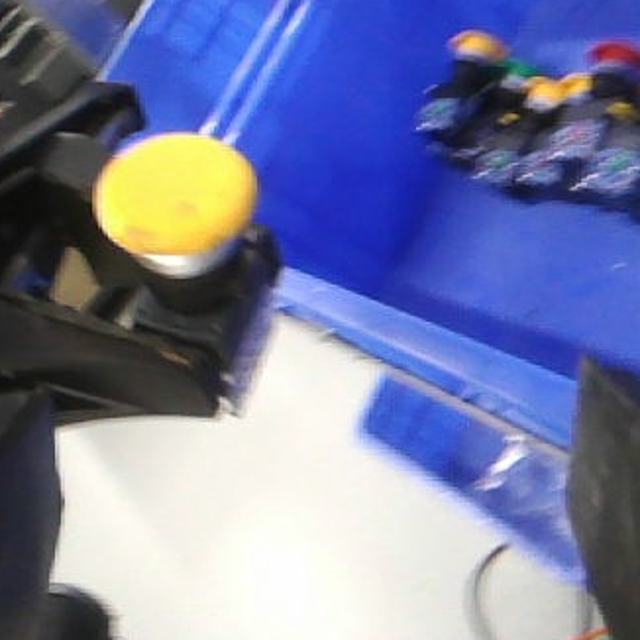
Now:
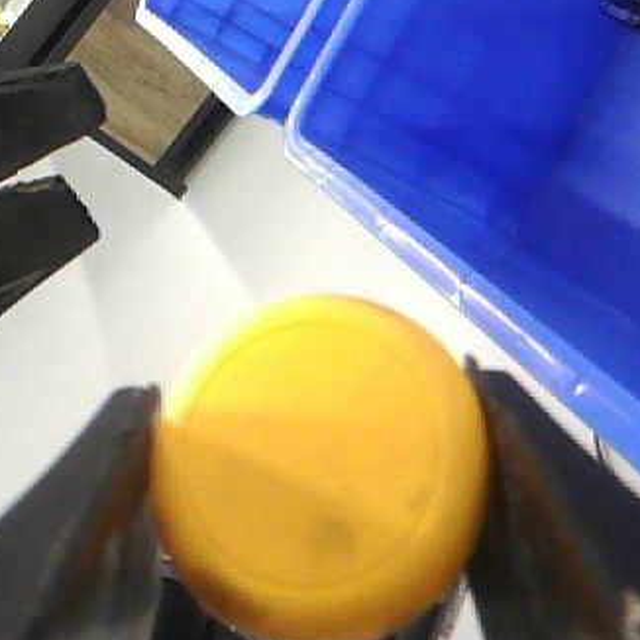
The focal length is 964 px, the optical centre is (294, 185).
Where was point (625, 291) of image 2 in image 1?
hidden
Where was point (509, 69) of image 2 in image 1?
[356, 192]
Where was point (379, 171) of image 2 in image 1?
hidden
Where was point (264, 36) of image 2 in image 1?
hidden
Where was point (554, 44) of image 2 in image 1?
[390, 174]
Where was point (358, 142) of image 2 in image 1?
hidden
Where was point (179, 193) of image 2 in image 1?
hidden
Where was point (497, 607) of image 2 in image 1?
on the gripper
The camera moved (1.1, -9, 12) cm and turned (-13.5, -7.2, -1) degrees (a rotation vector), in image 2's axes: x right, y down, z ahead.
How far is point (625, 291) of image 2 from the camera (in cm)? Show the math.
Same point in image 1: hidden, so can't triangulate
Depth by eye ≈ 49.0 cm
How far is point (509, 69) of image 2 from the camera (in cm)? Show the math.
Same point in image 1: (356, 192)
Lens distortion: small
With the camera's turn undone = (356, 192) rotated by (13.5, 7.2, 1) degrees = (485, -39)
Shift in y = -39 - 69 = -108 px
Pixels from centre = -39 - 185 = -224 px
Depth = (focal length × move down - pixels from centre × move ahead) / shift = (964 × (-9) - (-224) × 12) / (-108) = (-8676 - (-2688)) / (-108) = -5988 / (-108) = 55.4 cm
